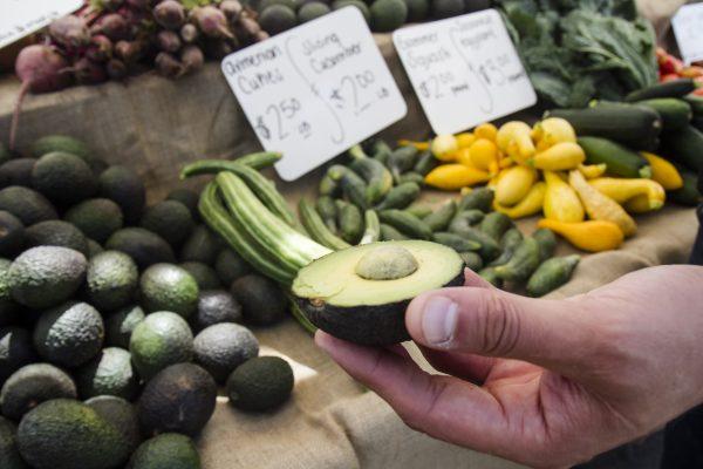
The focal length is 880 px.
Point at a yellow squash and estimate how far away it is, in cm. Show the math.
Pixel: (587, 233)
Edges: (538, 225), (622, 240)
Size in pixels = √((622 - 538)² + (240 - 225)²) = 85 px
True size ≈ 12.9 cm
Depth = focal length · true size / size in pixels = 880 · 12.9 / 85 = 133.6 cm
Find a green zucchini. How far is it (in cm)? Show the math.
Pixel: (615, 123)
Edges: (547, 113), (661, 130)
Size in pixels = √((661 - 547)² + (130 - 113)²) = 115 px
True size ≈ 19.0 cm
Depth = focal length · true size / size in pixels = 880 · 19.0 / 115 = 145.4 cm
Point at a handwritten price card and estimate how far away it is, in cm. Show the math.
Pixel: (315, 89)
Edges: (243, 108), (388, 70)
Size in pixels = √((388 - 243)² + (108 - 70)²) = 150 px
True size ≈ 24.4 cm
Depth = focal length · true size / size in pixels = 880 · 24.4 / 150 = 143.1 cm
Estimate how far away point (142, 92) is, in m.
1.316
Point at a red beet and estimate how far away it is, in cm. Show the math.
Pixel: (38, 76)
Edges: (9, 148), (52, 48)
Size in pixels = √((52 - 9)² + (148 - 48)²) = 109 px
True size ≈ 15.6 cm
Depth = focal length · true size / size in pixels = 880 · 15.6 / 109 = 125.9 cm
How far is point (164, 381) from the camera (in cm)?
103.0
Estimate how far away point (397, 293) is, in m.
0.858
